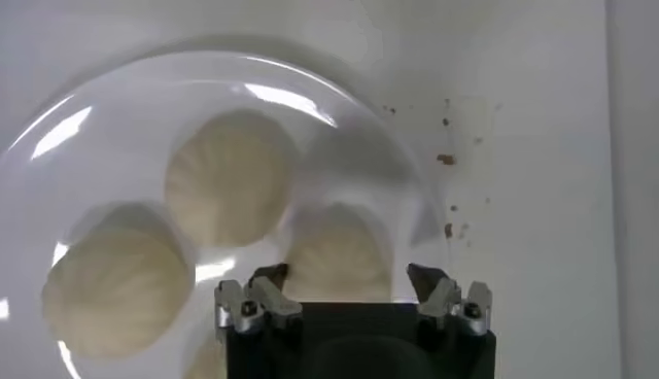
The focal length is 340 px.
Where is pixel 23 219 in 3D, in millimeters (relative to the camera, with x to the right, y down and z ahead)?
(-201, 19, 217)

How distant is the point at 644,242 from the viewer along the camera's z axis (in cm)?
27.7

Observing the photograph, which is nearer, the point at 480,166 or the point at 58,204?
the point at 58,204

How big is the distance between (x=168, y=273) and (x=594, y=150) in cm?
34.3

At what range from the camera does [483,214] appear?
26.7 centimetres

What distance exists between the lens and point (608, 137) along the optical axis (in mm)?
280

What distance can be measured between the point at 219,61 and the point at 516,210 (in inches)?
9.82

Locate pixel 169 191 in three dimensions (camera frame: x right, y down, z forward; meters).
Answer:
(-0.108, 0.000, 0.222)

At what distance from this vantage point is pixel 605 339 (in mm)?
282

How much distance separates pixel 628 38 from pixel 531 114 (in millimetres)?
104

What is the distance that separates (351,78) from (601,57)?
0.21 meters

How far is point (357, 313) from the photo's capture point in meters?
0.15

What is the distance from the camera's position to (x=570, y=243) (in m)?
0.28

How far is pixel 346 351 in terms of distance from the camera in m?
0.13

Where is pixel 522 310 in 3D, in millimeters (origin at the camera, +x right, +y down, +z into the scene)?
(154, 97, 272)

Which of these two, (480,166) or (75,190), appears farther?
(480,166)

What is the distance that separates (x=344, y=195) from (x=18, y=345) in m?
0.24

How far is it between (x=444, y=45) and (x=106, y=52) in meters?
0.24

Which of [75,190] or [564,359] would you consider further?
[564,359]

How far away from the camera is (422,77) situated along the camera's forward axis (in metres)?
0.26

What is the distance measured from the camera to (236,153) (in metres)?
0.23
